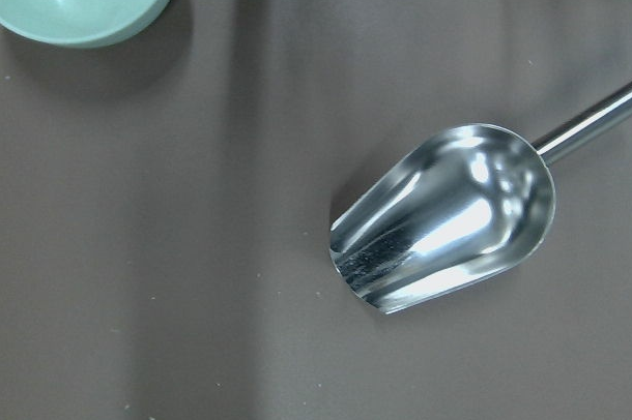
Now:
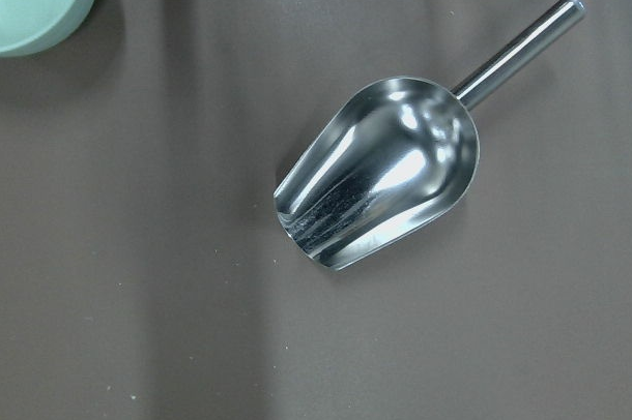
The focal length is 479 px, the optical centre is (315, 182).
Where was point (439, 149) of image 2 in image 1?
[506, 202]
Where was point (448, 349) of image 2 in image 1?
[485, 406]
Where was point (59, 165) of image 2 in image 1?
[105, 165]
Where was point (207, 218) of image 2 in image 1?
[254, 241]
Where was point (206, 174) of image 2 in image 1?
[259, 194]
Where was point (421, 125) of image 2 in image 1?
[491, 176]
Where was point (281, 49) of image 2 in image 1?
[352, 76]
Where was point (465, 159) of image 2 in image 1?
[535, 217]
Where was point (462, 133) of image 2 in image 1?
[535, 189]
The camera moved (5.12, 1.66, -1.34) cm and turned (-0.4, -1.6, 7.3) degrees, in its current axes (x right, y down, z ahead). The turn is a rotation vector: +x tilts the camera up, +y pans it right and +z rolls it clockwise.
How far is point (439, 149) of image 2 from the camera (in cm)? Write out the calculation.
In image 1: (506, 202)
Lens distortion: small
With the camera's turn undone = (506, 202) rotated by (0.4, 1.6, -7.3) degrees = (522, 173)
Shift in x = 522 - 439 = 83 px
Pixels from centre = 522 - 315 = 207 px
Depth = (focal length * move right - pixels from centre * move ahead) / shift = (479 * 5.12 - 207 * (-1.34)) / 83 = (2452.48 - (-277.38)) / 83 = 2729.86 / 83 = 32.9 cm
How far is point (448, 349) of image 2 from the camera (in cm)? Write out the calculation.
In image 1: (485, 406)
Lens distortion: small
With the camera's turn undone = (485, 406) rotated by (0.4, 1.6, -7.3) degrees = (527, 380)
Shift in x = 527 - 448 = 79 px
Pixels from centre = 527 - 315 = 212 px
Depth = (focal length * move right - pixels from centre * move ahead) / shift = (479 * 5.12 - 212 * (-1.34)) / 79 = (2452.48 - (-284.08)) / 79 = 2736.56 / 79 = 34.6 cm
